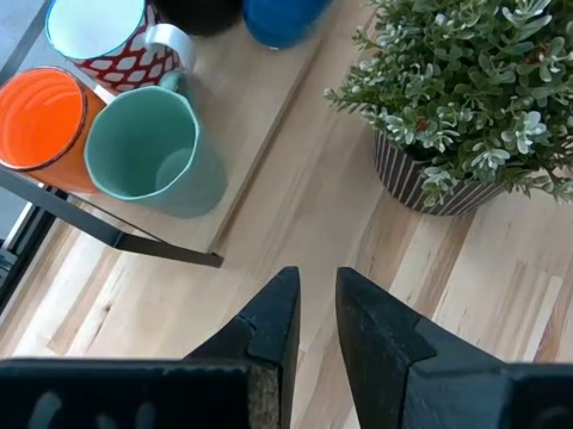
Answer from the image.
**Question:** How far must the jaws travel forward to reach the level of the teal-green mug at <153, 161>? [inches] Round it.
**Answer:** about 10 in

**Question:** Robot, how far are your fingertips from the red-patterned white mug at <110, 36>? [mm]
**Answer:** about 281 mm

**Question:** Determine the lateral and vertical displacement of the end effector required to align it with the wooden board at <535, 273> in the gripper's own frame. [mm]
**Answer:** right 213 mm; down 110 mm

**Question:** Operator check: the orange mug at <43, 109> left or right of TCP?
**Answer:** left

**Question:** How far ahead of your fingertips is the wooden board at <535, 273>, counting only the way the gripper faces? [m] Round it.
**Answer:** about 0.21 m

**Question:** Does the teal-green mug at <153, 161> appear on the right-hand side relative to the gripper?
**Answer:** no

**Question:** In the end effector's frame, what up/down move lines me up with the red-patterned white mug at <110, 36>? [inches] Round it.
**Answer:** up 3 in

